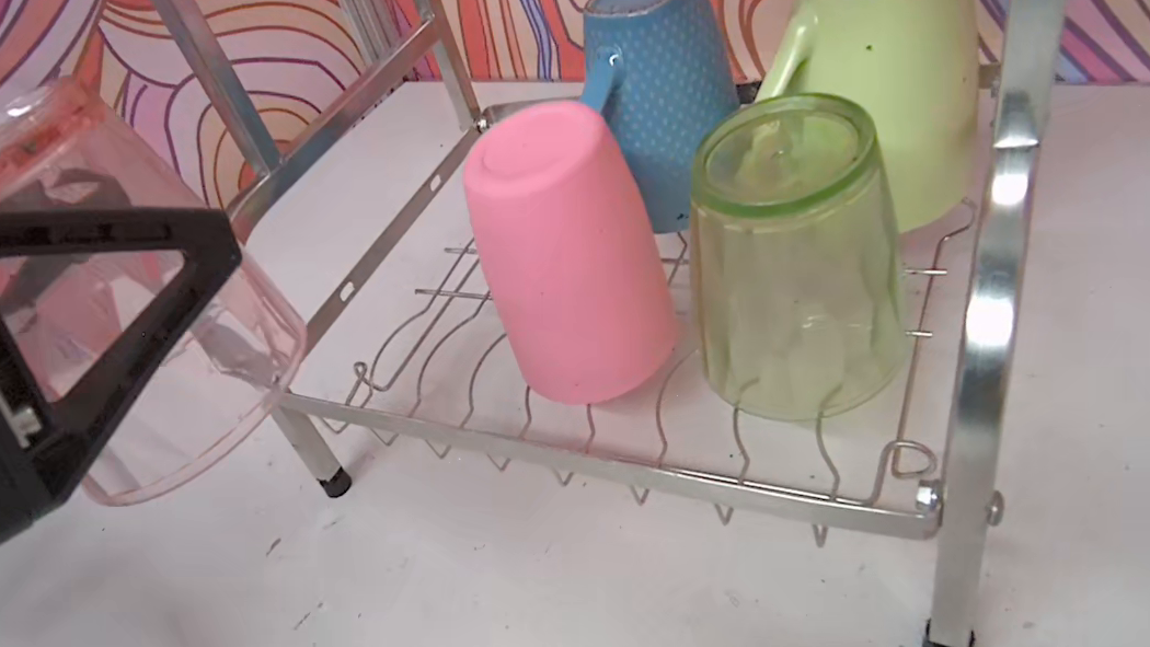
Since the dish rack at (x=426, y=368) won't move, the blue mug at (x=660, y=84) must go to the left in the image to meet it.
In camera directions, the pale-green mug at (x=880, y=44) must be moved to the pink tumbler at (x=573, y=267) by 0.12 m to the left, 0.08 m down and 0.00 m back.
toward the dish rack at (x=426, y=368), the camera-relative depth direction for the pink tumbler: farther
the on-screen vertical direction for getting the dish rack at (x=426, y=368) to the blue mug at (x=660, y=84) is up
